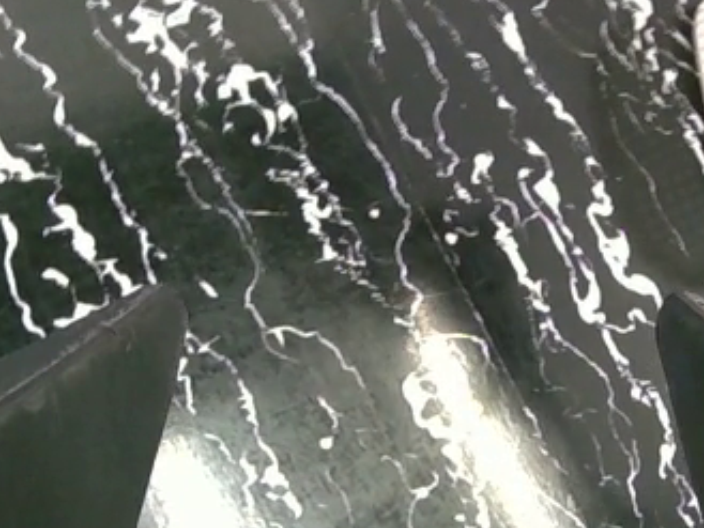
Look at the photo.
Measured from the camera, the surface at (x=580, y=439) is 48.0cm away.
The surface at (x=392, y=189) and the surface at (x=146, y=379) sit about 34.4cm from each other.
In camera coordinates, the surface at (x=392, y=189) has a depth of 47.2cm.
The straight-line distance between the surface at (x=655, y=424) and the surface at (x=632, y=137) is 19.2cm.
